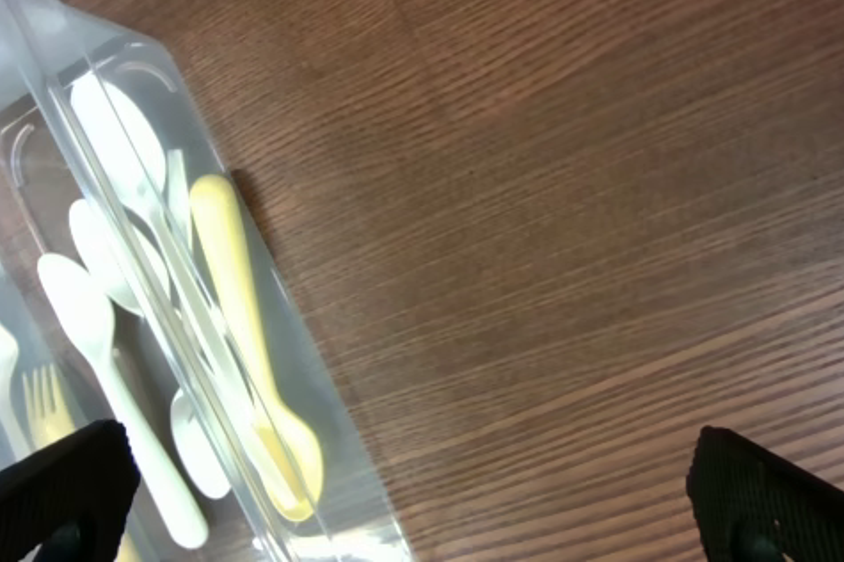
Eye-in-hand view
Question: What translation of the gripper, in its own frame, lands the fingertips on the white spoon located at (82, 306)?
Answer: 6.1 inches to the left, 2.7 inches down, 6.2 inches forward.

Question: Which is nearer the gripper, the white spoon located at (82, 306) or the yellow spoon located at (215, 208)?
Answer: The yellow spoon.

